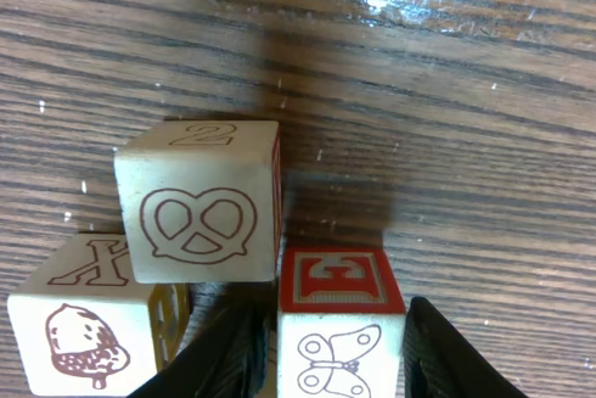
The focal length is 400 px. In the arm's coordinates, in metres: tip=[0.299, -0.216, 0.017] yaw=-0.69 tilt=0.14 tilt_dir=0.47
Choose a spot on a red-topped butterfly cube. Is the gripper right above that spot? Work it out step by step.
Red-topped butterfly cube: at (339, 331)
Where the gripper would land: (318, 320)
Error right in the image: about 0.004 m
Error up in the image: about 0.002 m
Image right, in the arm's axes = (cos(yaw), sin(yaw)) = (cos(-0.69), sin(-0.69)) = (0.771, -0.637)
Image up, in the arm's axes = (-sin(yaw), cos(yaw)) = (0.637, 0.771)
Move = error right * image right + error up * image up = 0.004 * (0.771, -0.637) + 0.002 * (0.637, 0.771) = (0.004, -0.001) m
Goal = tip + move = (0.299, -0.216) + (0.004, -0.001) = (0.303, -0.217) m
Length of the move = sqrt(0.004^2 + (-0.001)^2) = 0.004 m
Lined up (within 0.02 m)? 0.004 < 0.02, so yes
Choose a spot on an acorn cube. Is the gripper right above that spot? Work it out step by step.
Acorn cube: at (84, 324)
Where the gripper would land: (318, 320)
Error right in the image: about -0.052 m
Error up in the image: about 0.005 m
Image right, in the arm's axes = (cos(yaw), sin(yaw)) = (cos(-0.69), sin(-0.69)) = (0.771, -0.637)
Image up, in the arm's axes = (-sin(yaw), cos(yaw)) = (0.637, 0.771)
Move = error right * image right + error up * image up = -0.052 * (0.771, -0.637) + 0.005 * (0.637, 0.771) = (-0.037, 0.037) m
Goal = tip + move = (0.299, -0.216) + (-0.037, 0.037) = (0.262, -0.179) m
Length of the move = sqrt((-0.037)^2 + 0.037^2) = 0.052 m
Lined up (within 0.02 m)? 0.052 >= 0.02, so no
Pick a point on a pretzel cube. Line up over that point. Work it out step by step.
Pretzel cube: at (200, 203)
Where the gripper would land: (318, 320)
Error right in the image: about -0.024 m
Error up in the image: about 0.034 m
Image right, in the arm's axes = (cos(yaw), sin(yaw)) = (cos(-0.69), sin(-0.69)) = (0.771, -0.637)
Image up, in the arm's axes = (-sin(yaw), cos(yaw)) = (0.637, 0.771)
Move = error right * image right + error up * image up = -0.024 * (0.771, -0.637) + 0.034 * (0.637, 0.771) = (0.003, 0.042) m
Goal = tip + move = (0.299, -0.216) + (0.003, 0.042) = (0.302, -0.174) m
Length of the move = sqrt(0.003^2 + 0.042^2) = 0.042 m
Already lined up (within 0.02 m)? 0.042 >= 0.02, so no
